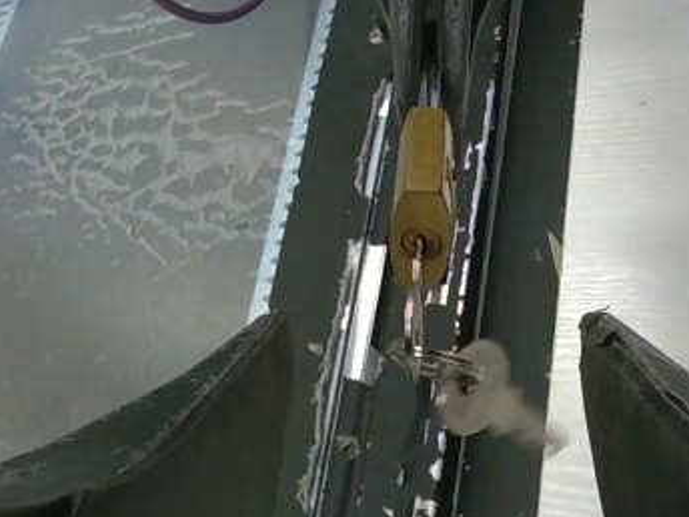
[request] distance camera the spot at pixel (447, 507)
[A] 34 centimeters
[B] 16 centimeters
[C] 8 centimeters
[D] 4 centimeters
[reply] [A]
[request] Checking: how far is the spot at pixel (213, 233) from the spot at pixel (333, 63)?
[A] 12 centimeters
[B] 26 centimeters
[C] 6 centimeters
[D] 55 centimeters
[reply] [A]
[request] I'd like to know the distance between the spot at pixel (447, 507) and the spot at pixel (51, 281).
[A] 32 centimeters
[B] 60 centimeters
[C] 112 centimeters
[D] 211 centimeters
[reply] [A]
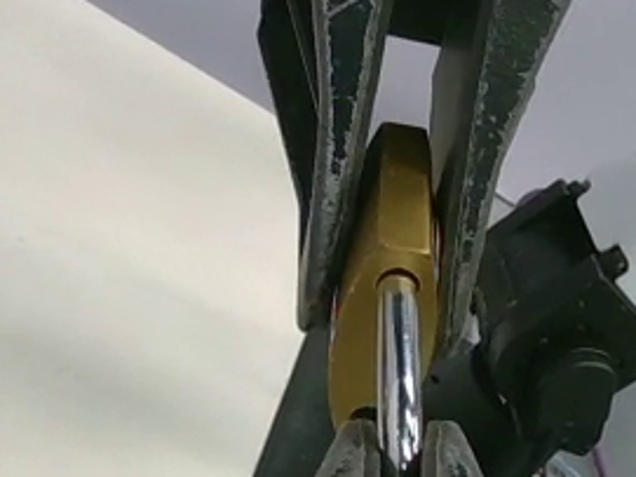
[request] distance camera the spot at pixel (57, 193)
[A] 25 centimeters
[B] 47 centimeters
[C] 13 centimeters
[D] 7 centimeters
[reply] [B]
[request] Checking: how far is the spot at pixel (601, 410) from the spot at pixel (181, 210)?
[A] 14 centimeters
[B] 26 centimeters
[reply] [B]
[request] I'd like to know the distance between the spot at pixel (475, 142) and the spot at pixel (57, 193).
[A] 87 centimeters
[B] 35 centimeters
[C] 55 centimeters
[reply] [B]
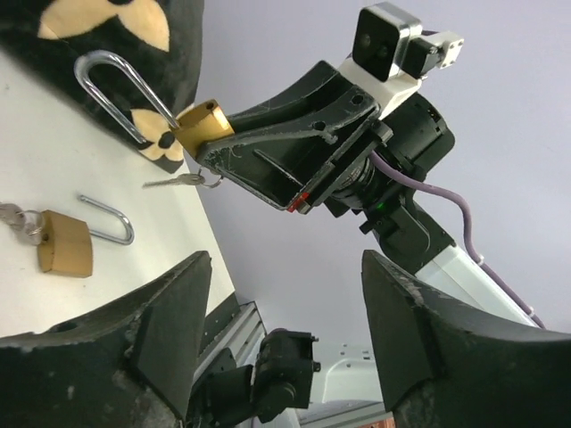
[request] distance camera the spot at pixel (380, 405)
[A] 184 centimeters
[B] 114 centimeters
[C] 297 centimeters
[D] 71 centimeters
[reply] [D]
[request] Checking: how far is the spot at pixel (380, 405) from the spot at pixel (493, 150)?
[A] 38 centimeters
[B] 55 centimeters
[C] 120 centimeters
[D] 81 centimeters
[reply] [B]
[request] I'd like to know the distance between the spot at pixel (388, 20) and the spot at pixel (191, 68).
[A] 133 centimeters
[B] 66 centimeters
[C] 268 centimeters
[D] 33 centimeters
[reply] [D]
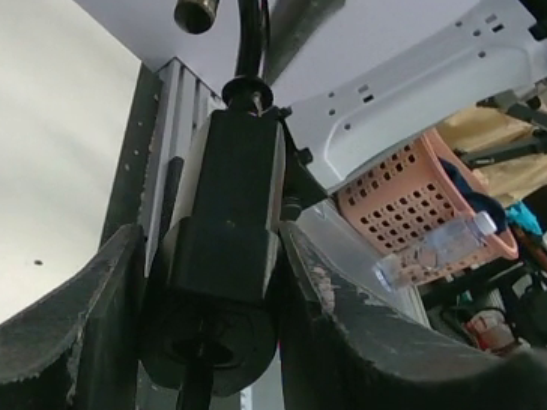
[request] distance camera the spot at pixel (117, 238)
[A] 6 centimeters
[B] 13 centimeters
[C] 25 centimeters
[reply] [B]
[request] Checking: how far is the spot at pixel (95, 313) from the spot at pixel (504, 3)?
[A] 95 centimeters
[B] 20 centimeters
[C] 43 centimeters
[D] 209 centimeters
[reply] [C]
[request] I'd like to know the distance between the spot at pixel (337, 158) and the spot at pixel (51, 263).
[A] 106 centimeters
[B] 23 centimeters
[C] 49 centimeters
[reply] [B]
